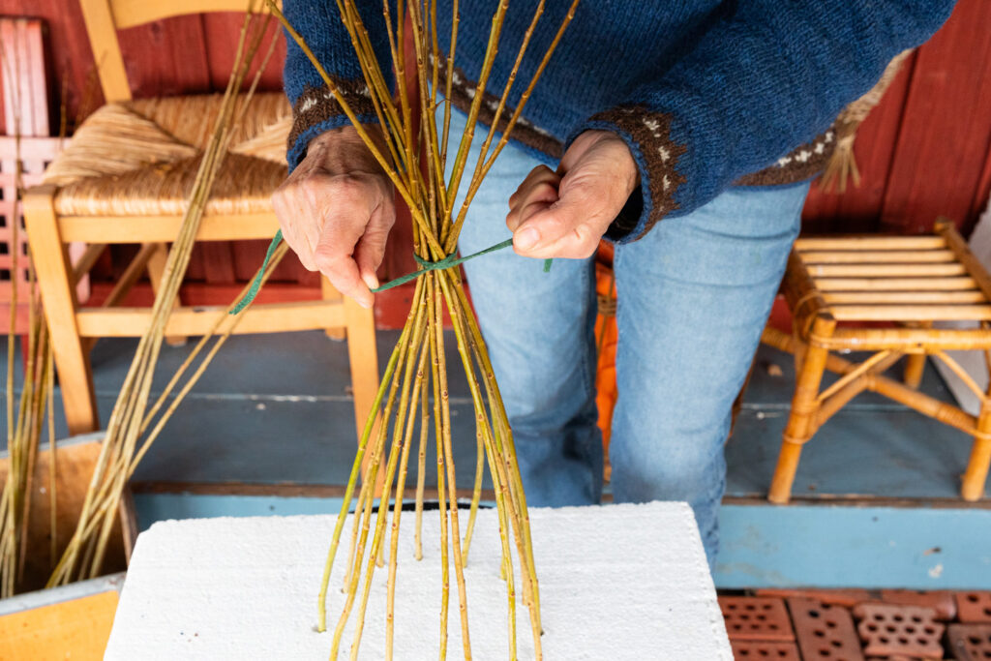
the blue jeans width = 0.41 m
the sweater cuff located at (648, 165) width = 0.12 m
the chair leg located at (62, 309) width = 0.05 m
the chair leg located at (62, 309) longest visible dimension = 0.36 m
distance between the sweater cuff located at (648, 165) and the yellow willow stick located at (180, 250) = 0.82 m
the sweater cuff located at (648, 165) compared to the yellow willow stick located at (180, 250), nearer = the sweater cuff
the chair leg located at (62, 309) observed depth = 1.86 m
